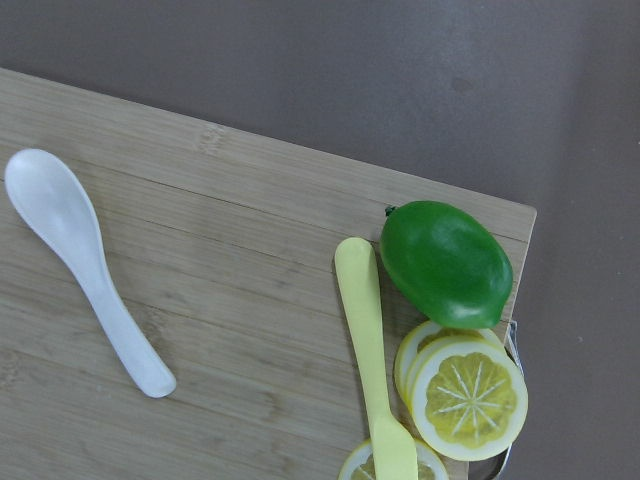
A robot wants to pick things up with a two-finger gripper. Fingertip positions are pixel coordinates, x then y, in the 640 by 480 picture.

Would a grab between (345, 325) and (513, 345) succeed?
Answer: No

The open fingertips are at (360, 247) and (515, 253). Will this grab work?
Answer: Yes

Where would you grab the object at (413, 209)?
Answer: [[428, 182], [447, 348]]

